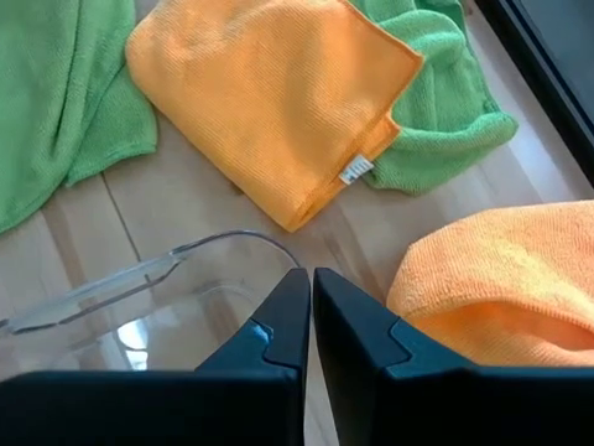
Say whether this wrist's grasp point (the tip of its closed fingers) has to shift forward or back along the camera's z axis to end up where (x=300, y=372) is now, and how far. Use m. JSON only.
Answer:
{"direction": "back", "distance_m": 0.051}

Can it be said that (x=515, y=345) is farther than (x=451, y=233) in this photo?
No

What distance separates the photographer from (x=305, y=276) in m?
0.099

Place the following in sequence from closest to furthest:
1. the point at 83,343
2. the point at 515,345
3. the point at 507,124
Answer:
the point at 515,345
the point at 83,343
the point at 507,124

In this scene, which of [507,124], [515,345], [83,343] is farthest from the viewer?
[507,124]

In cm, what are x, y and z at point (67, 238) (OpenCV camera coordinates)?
(-15.2, 1.0, 26.0)

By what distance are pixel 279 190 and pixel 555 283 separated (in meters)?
0.175

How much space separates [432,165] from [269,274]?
0.144 metres

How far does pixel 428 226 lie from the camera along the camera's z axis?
31.4 centimetres

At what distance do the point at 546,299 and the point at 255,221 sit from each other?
183mm

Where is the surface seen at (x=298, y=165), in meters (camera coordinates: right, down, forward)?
(0.001, -0.039, 0.273)

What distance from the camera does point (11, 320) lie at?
24.3 centimetres

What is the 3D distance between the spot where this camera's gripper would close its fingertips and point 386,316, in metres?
0.035

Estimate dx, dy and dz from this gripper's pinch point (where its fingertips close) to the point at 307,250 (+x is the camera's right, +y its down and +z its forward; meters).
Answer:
(0.001, 0.002, 0.181)

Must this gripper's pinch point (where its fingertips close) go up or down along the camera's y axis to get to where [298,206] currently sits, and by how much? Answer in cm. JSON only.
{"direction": "up", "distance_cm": 2.9}

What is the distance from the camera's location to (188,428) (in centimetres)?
3.4

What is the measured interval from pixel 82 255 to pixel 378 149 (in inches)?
8.21

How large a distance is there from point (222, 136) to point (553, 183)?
277mm

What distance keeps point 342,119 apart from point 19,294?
0.237 m

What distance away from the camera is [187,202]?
0.924 ft

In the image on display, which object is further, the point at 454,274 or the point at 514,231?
the point at 514,231

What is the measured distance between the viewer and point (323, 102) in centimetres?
27.5

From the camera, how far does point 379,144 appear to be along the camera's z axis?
0.886 feet

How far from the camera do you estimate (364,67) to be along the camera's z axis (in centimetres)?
26.8

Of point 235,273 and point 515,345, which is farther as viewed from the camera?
point 235,273

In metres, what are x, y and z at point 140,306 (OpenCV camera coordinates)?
(-0.102, 0.055, 0.259)

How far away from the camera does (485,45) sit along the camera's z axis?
0.366m
